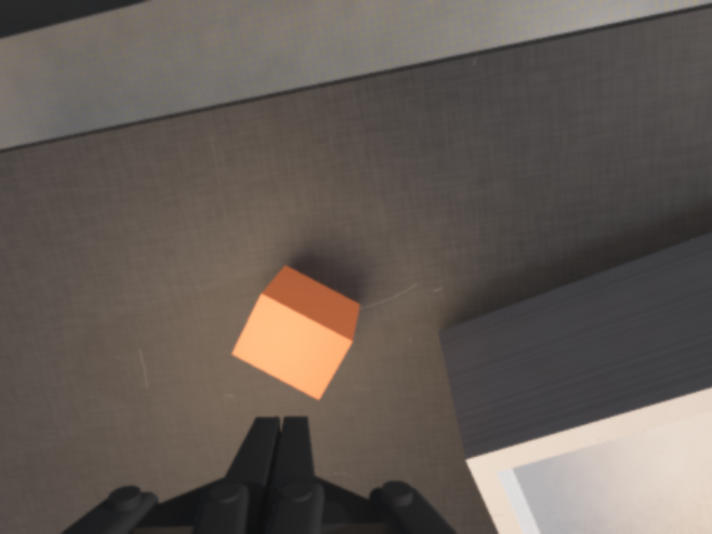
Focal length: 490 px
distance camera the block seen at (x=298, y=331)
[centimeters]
It's roughly 17.5 centimeters from the lens.
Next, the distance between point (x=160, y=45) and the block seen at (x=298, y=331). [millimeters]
It's about 1037 millimeters.
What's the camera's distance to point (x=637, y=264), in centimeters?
Depth: 19.4 centimeters.
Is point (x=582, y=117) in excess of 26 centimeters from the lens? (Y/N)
N
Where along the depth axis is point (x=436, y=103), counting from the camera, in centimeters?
I'd say 18.9 centimeters.
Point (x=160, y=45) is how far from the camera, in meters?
Maybe 0.999 meters.
